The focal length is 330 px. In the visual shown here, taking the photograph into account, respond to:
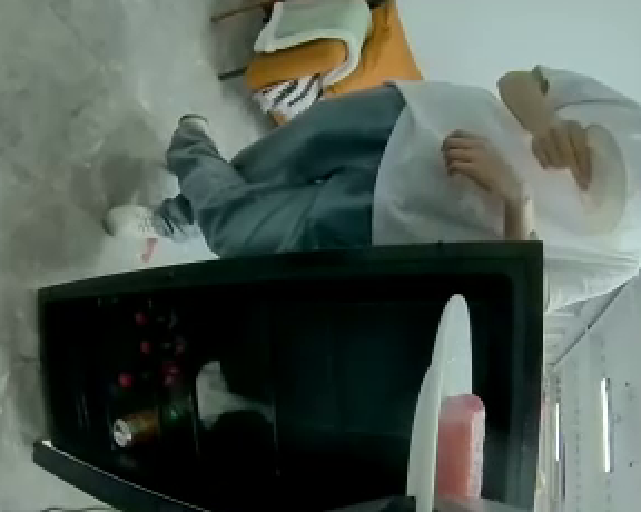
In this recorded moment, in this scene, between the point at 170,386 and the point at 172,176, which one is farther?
the point at 172,176

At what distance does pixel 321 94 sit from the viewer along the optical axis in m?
1.347

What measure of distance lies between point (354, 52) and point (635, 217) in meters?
1.080

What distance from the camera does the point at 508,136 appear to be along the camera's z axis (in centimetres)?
49.7

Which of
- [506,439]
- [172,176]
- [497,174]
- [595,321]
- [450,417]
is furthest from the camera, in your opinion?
[595,321]

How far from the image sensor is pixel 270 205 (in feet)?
2.449

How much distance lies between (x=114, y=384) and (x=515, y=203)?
829mm

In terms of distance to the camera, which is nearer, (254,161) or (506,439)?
(506,439)

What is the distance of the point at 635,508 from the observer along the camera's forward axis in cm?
192.3

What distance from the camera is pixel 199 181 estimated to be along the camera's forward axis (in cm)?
85.8

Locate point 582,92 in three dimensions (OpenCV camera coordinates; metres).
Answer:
(0.435, -0.322, 0.478)

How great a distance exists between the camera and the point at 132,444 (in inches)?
24.17

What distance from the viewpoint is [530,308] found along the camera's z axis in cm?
28.4

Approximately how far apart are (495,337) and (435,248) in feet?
0.380

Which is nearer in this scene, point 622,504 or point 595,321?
point 622,504

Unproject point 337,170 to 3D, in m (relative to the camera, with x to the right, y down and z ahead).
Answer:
(0.030, -0.169, 0.685)

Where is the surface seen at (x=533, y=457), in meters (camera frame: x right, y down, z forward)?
(0.209, 0.201, 0.254)

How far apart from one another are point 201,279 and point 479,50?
172.4 centimetres

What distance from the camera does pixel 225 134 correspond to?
4.575 ft

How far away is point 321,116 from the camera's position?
0.661 meters

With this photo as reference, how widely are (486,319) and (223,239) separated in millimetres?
593

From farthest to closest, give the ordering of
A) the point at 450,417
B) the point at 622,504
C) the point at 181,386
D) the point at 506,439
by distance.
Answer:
the point at 622,504 > the point at 181,386 > the point at 506,439 > the point at 450,417

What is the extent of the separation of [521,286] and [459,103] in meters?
0.392
